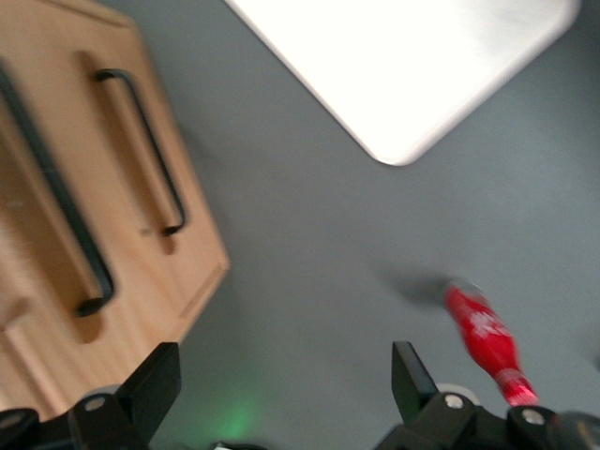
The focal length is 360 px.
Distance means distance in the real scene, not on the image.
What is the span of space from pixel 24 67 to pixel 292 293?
1.335 feet

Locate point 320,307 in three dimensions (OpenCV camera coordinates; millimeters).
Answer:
(24, 125, 552)

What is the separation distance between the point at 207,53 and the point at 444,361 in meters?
0.558

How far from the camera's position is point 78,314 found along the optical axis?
0.817 ft

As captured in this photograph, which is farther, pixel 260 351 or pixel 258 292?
pixel 260 351

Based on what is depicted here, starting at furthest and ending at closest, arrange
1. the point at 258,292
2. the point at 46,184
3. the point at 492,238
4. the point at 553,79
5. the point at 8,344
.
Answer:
the point at 258,292 → the point at 492,238 → the point at 553,79 → the point at 46,184 → the point at 8,344

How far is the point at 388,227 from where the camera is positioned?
0.499m

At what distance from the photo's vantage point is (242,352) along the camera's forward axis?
59.5 cm

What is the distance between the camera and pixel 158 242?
1.214 feet

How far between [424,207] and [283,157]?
0.200 meters

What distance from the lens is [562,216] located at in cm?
47.0

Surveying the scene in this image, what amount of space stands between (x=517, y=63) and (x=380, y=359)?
45.0 centimetres

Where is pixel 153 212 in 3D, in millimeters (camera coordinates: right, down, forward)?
(-156, -13, 371)

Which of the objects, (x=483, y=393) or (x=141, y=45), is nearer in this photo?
(x=141, y=45)

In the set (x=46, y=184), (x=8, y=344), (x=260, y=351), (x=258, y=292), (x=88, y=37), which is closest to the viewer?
(x=8, y=344)

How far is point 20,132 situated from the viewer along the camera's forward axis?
0.746ft

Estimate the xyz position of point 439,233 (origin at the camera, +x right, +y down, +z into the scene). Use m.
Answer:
(0.185, 0.012, 0.494)

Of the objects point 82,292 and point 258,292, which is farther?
point 258,292

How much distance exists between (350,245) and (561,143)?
0.955ft

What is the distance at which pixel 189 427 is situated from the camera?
664 mm

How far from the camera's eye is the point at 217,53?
0.446 meters

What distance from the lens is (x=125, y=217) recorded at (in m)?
0.328

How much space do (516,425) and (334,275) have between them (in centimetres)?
44.4
